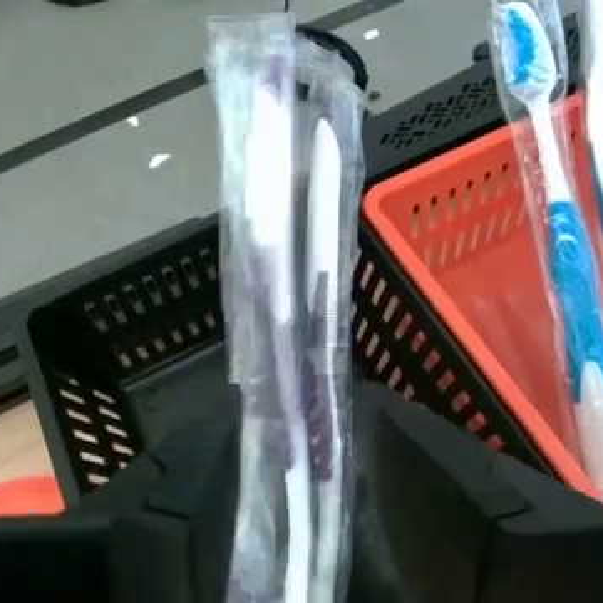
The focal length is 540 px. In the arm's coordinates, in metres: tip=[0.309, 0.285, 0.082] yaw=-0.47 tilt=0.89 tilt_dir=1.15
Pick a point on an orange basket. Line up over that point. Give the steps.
Orange basket: at (446, 211)
Spot straight below the gripper: (296, 454)
Error right in the image ~ 0.055 m
Error up in the image ~ 0.082 m
Image right, in the arm's axes = (cos(yaw), sin(yaw)) = (cos(-0.47), sin(-0.47)) = (0.892, -0.453)
Image up, in the arm's axes = (-sin(yaw), cos(yaw)) = (0.453, 0.892)
Move = error right * image right + error up * image up = 0.055 * (0.892, -0.453) + 0.082 * (0.453, 0.892) = (0.086, 0.048) m
Target = tip + move = (0.309, 0.285) + (0.086, 0.048) = (0.395, 0.333) m
Distance to move = sqrt(0.086**2 + 0.048**2) = 0.098 m
Lined up before moving (within 0.02 m)? 0.098 >= 0.02, so no
